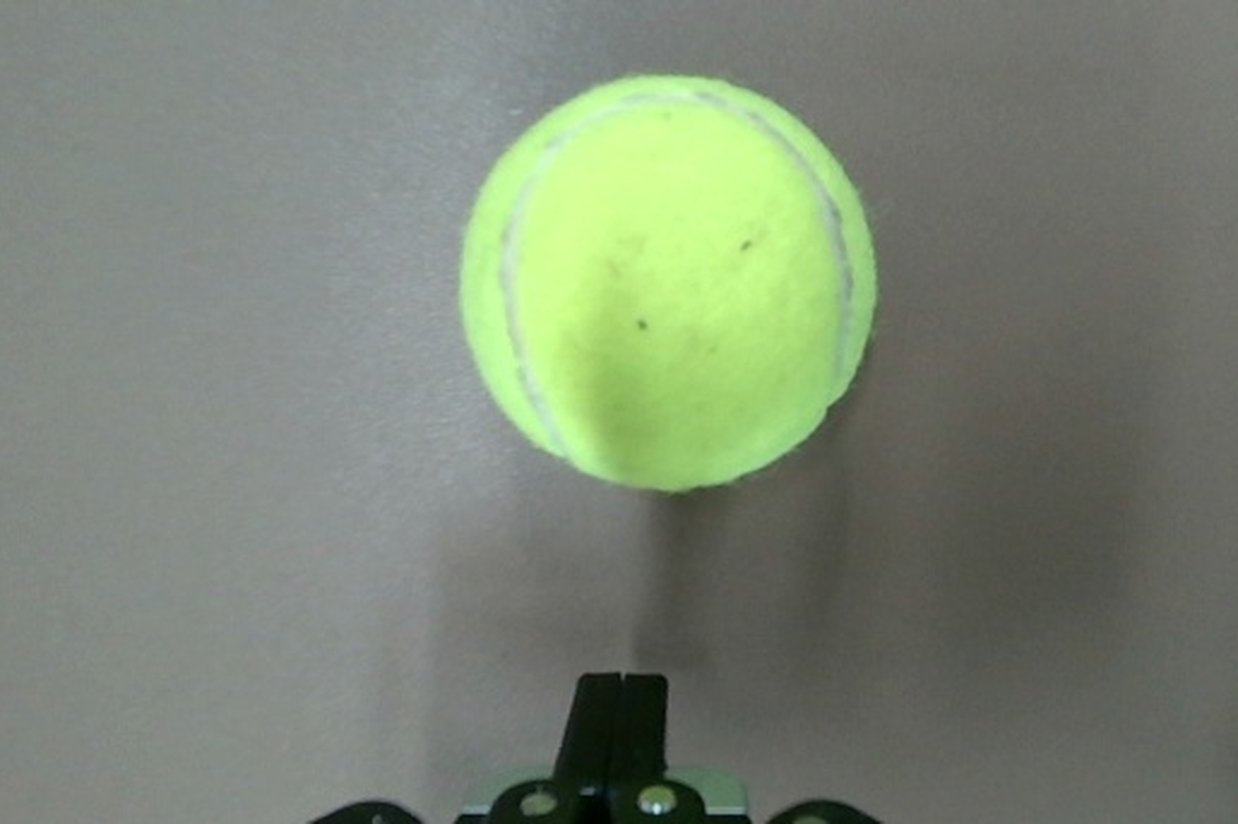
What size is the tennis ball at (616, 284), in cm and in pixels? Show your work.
True size: about 6.5 cm
Edge pixels: (462, 284), (876, 284)
Size in the image = 876 - 462 = 414 px
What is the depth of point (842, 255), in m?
0.140
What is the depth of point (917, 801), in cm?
18.8
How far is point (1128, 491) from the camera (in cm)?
18.5
